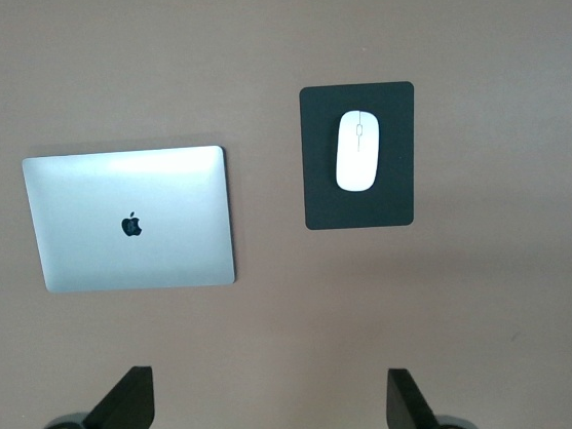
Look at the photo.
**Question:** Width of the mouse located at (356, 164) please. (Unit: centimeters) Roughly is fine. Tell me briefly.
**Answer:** Width-wise, the mouse located at (356, 164) comes in at 6 centimeters.

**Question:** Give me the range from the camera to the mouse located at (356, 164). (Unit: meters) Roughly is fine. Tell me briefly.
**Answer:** The range from the camera to the mouse located at (356, 164) is 0.57 meters.

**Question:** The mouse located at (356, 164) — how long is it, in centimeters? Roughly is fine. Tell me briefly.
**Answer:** The longest visible dimension of the mouse located at (356, 164) is 11 centimeters.

